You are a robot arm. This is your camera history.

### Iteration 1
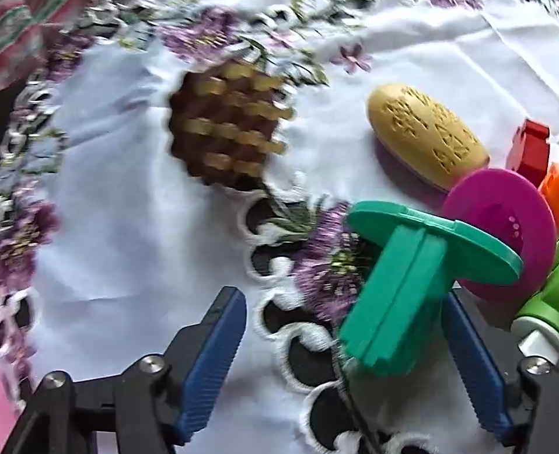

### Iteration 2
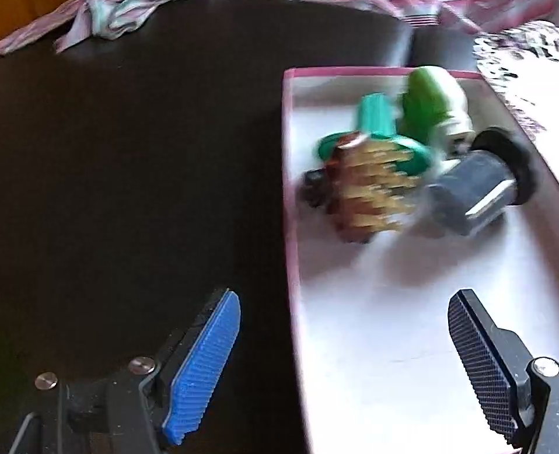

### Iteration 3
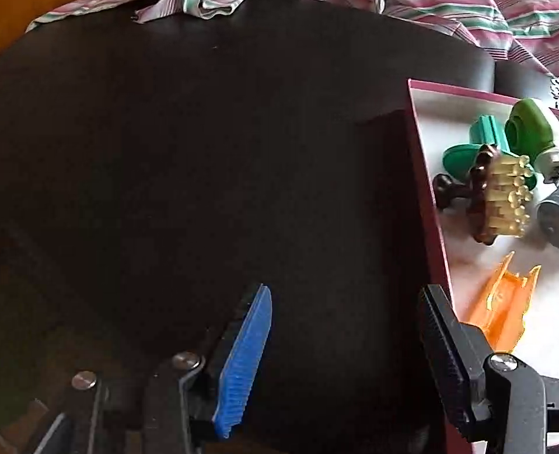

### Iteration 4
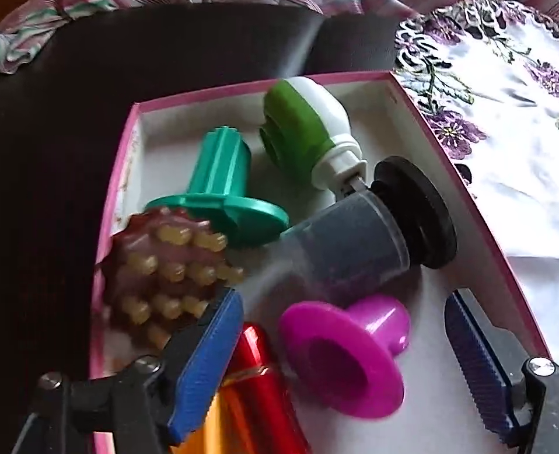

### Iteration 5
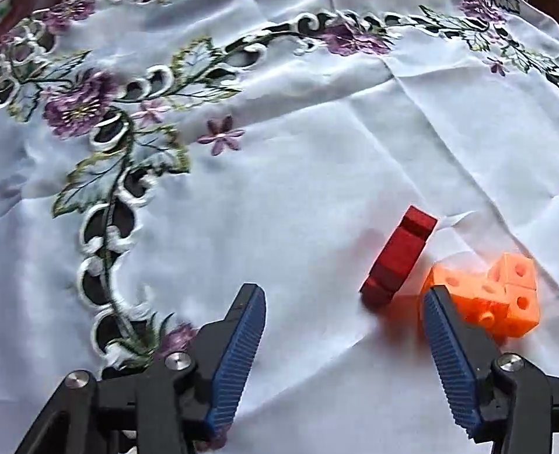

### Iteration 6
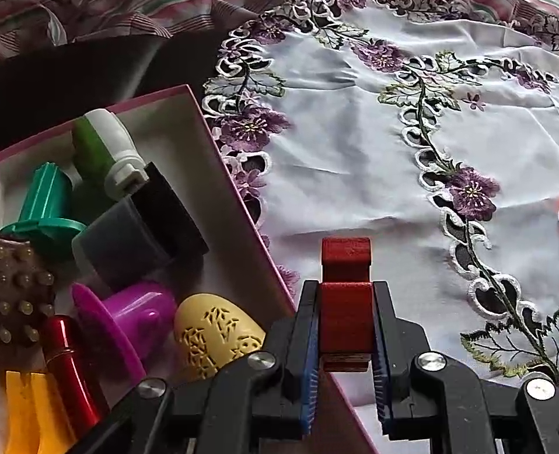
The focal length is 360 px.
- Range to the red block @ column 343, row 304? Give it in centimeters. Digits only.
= 10.3
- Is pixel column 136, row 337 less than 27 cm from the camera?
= yes
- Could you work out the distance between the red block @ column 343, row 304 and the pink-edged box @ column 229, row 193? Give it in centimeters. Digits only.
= 12.1
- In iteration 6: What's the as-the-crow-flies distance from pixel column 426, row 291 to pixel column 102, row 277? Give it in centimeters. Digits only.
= 18.2
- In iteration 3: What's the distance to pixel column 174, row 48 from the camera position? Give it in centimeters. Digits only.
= 40.1
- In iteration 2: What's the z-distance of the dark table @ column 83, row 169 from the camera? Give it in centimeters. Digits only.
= 28.1
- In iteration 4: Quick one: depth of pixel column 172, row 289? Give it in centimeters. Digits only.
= 13.2
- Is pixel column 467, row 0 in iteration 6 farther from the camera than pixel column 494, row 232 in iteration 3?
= yes
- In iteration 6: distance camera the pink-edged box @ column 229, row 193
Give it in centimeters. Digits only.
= 20.7
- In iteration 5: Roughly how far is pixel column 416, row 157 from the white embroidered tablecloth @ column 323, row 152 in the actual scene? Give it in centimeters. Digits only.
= 5.9
